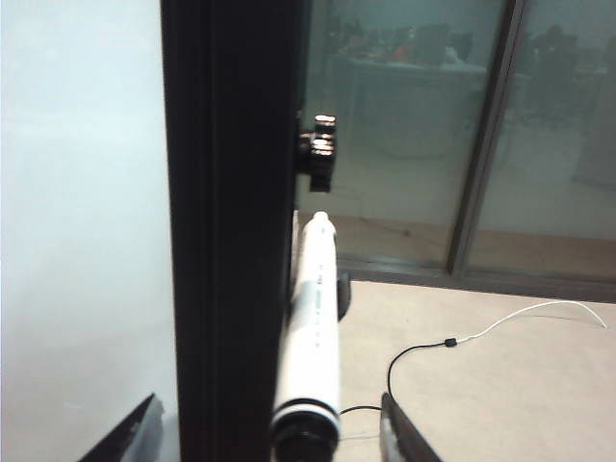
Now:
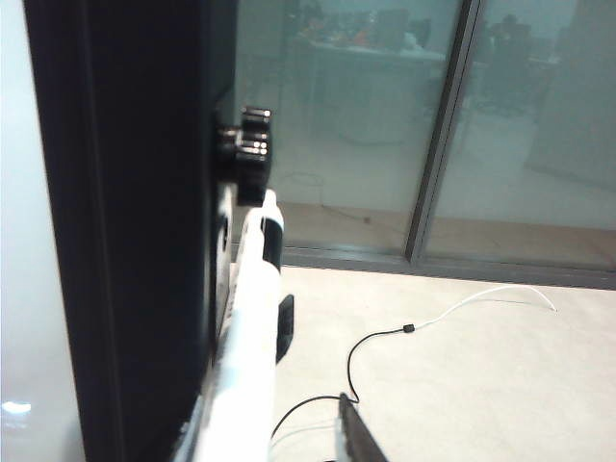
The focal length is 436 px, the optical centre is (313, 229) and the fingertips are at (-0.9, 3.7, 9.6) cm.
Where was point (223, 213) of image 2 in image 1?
[298, 199]
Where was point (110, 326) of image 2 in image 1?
[210, 280]
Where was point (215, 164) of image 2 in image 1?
[295, 158]
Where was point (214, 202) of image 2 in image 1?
[293, 188]
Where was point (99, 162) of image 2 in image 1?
[212, 153]
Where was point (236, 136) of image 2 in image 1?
[310, 137]
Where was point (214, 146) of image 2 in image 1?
[295, 144]
